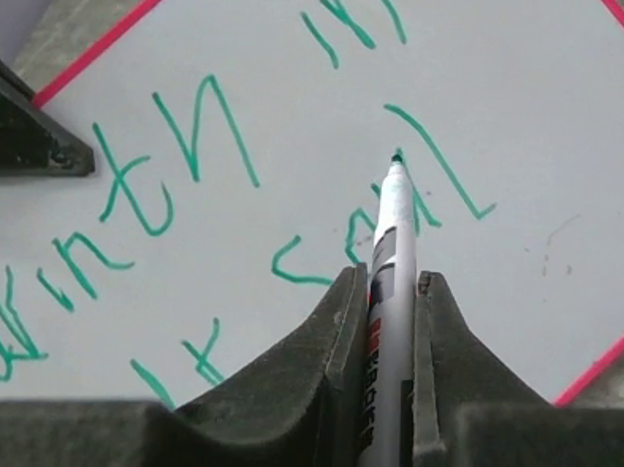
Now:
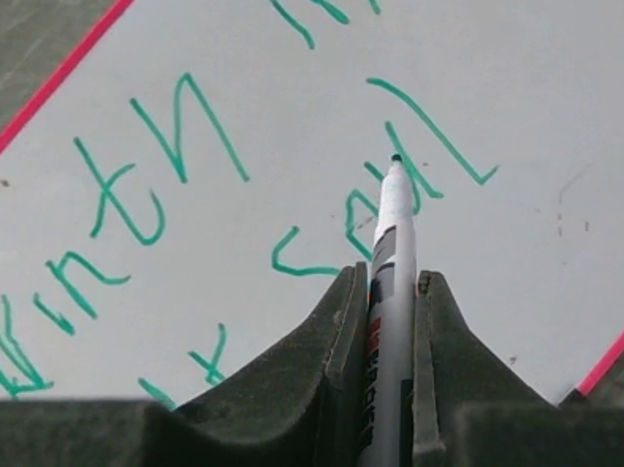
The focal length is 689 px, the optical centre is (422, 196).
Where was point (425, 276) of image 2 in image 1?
on the gripper
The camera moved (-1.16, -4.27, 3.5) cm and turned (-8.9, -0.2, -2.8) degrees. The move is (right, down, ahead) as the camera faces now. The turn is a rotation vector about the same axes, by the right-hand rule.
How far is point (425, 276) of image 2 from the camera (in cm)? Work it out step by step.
Match in image 1: it moves with the camera, so can't triangulate
Depth: about 13.8 cm
